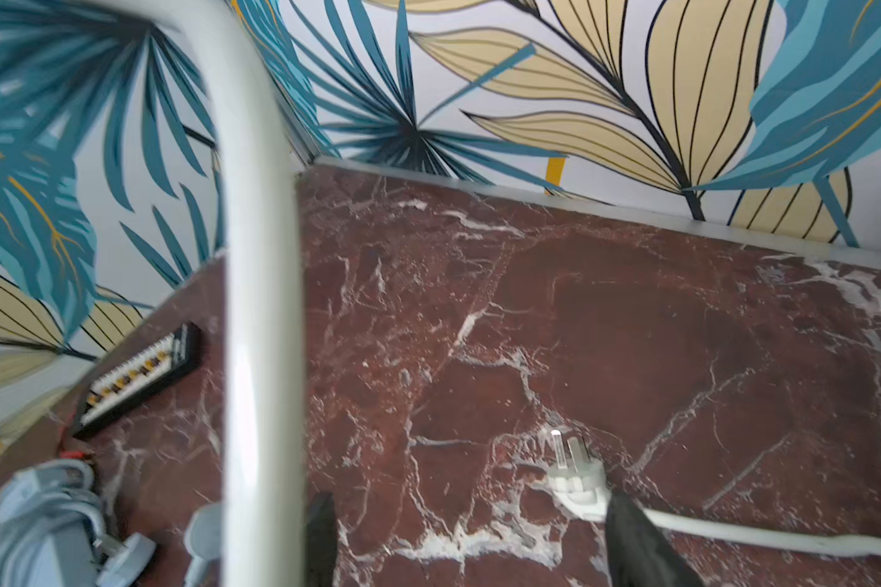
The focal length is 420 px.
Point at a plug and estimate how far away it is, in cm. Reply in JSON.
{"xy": [575, 475], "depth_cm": 25.0}
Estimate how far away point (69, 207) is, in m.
0.568
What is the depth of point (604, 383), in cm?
31.1
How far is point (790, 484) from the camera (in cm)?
23.8
